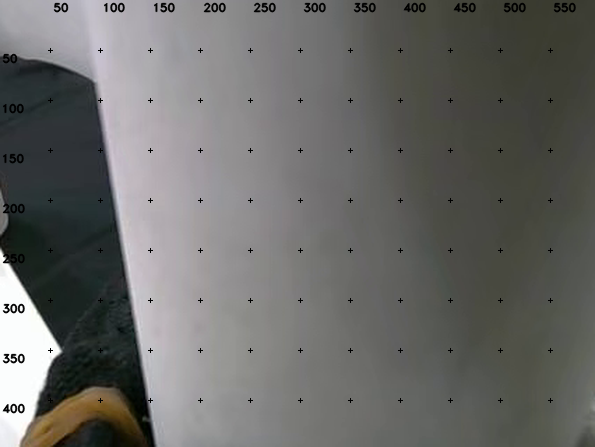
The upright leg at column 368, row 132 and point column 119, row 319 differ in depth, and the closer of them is the upright leg at column 368, row 132.
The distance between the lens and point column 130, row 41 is 4.6cm.
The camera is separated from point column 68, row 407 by 6.3cm.
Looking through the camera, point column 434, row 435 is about 5.6cm away.
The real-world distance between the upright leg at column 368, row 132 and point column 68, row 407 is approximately 4.6cm.
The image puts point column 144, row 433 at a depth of 6.5cm.
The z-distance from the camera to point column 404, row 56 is 3.9cm.
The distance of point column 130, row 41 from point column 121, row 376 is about 3.9cm.
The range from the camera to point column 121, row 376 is 6.5cm.
